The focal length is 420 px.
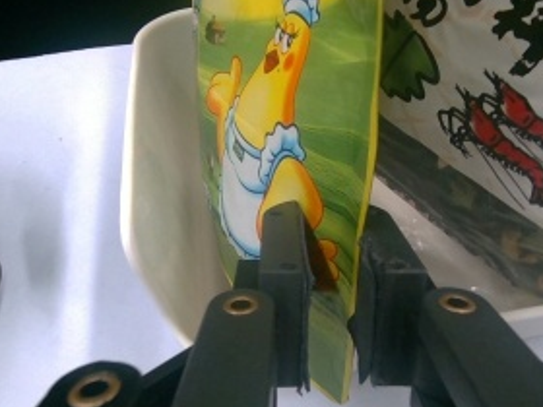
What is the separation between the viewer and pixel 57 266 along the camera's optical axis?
0.710 ft

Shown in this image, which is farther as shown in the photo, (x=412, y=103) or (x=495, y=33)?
(x=412, y=103)

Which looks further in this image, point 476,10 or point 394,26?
point 394,26

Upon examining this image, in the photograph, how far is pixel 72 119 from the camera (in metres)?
0.287

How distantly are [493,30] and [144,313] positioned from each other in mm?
175

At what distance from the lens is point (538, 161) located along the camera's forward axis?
11.9cm

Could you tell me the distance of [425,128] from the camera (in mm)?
140

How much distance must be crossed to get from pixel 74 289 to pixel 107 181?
0.071m

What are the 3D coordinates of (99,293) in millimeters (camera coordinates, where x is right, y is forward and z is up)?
(-83, 205, -44)

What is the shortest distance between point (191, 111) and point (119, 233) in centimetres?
7.8

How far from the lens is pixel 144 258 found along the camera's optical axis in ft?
0.361

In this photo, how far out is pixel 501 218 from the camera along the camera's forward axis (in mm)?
145

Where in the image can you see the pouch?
[284, 121]

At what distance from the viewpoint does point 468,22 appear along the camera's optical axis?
106 millimetres

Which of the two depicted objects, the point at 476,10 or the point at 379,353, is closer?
the point at 379,353

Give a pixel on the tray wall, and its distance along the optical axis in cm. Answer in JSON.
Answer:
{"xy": [158, 169], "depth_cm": 14.4}

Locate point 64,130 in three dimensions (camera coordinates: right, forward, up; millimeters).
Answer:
(-135, 280, 48)

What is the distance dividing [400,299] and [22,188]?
0.807 ft

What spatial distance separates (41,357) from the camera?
0.614ft
